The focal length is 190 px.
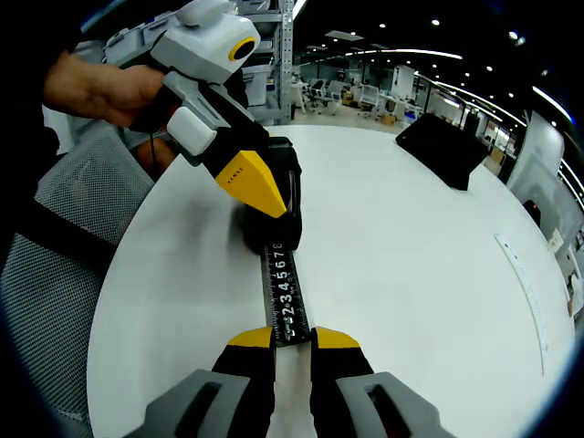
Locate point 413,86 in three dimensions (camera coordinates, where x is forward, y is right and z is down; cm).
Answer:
(328.8, 318.3, -388.3)

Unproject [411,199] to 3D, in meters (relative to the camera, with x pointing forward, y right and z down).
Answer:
(0.247, 0.175, -0.048)

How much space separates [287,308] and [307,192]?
0.158 metres

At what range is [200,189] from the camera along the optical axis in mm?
250

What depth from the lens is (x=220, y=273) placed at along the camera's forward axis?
0.156 metres

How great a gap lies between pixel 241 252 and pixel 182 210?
0.113 meters

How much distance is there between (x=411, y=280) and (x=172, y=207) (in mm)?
291

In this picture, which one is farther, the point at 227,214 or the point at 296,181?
the point at 227,214

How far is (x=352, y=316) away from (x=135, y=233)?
10.25 inches

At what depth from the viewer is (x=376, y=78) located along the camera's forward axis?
11.895ft

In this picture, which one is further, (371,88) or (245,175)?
(371,88)

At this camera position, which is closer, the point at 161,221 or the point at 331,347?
the point at 331,347

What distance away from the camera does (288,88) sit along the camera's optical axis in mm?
697

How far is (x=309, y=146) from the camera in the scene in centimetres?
35.3

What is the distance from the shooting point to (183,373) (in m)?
0.094

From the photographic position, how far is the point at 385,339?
119mm

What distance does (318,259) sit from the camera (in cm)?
17.0

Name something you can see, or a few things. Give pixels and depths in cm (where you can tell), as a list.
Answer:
- mesh chair [65, 238]
- case [273, 232]: 16.3 cm
